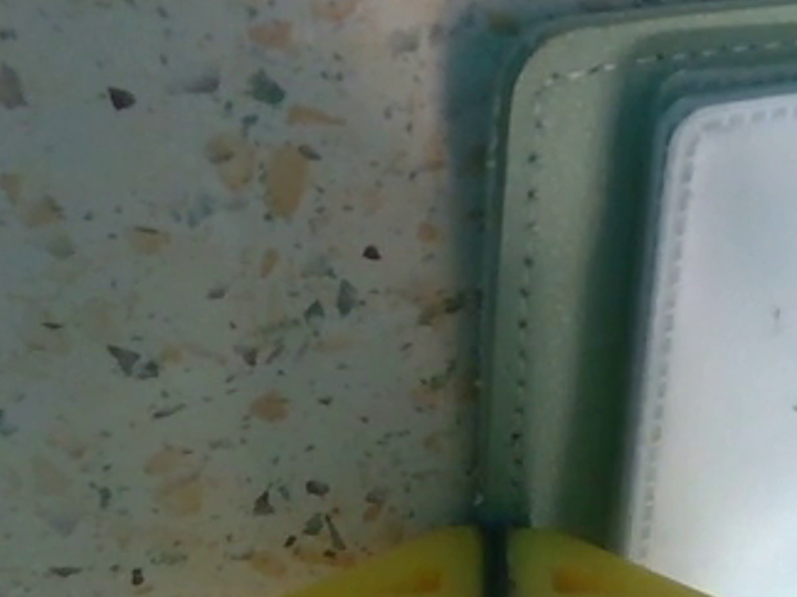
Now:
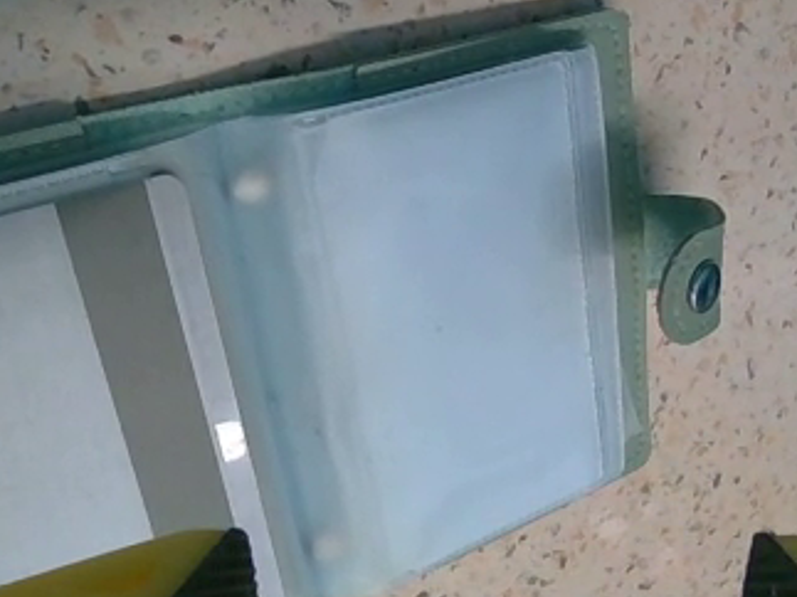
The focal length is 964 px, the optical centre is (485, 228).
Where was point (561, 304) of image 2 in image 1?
out of view
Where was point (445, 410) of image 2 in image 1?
out of view
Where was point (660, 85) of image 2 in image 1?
out of view
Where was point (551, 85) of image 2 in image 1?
out of view
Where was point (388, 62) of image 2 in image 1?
out of view
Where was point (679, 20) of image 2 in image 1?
out of view
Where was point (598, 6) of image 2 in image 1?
out of view
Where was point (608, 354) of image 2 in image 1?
out of view
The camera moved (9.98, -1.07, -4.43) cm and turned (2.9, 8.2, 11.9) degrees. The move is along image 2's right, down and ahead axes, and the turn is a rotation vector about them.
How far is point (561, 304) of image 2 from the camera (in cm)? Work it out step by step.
Match in image 1: out of view, so can't triangulate
Estimated depth ≈ 18.6 cm
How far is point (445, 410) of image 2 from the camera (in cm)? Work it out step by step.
Match in image 1: out of view, so can't triangulate
Estimated depth ≈ 17.8 cm
